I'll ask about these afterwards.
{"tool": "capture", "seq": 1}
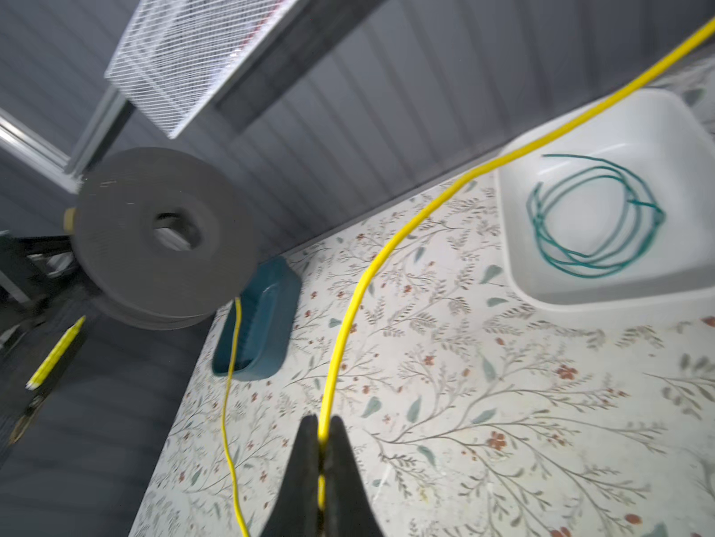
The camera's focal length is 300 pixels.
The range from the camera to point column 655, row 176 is 356 mm.
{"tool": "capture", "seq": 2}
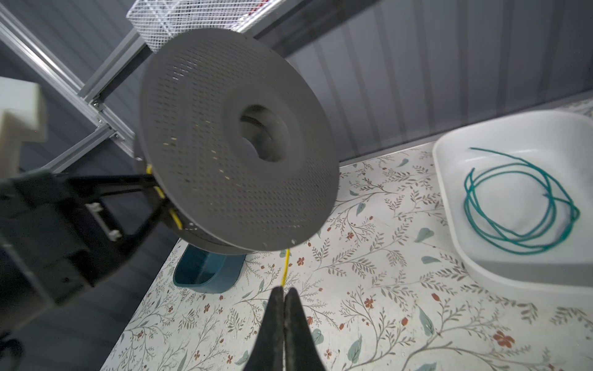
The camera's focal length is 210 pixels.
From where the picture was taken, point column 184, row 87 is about 146 mm away.
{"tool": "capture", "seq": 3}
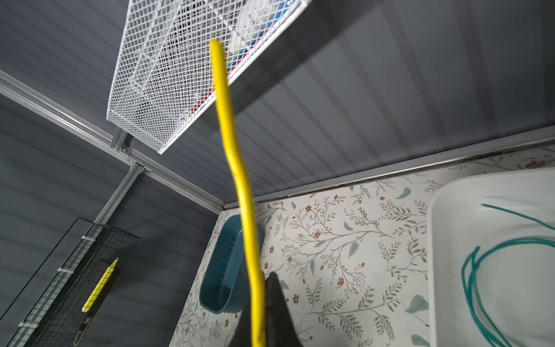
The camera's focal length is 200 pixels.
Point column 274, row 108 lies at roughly 404 mm from the camera.
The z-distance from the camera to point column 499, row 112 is 311 mm.
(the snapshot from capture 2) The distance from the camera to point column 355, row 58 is 409 mm.
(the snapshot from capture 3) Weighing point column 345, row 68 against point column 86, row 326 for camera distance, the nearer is point column 345, row 68.
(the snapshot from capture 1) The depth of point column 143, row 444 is 652 mm.
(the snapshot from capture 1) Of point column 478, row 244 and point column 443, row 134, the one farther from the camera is point column 443, row 134.
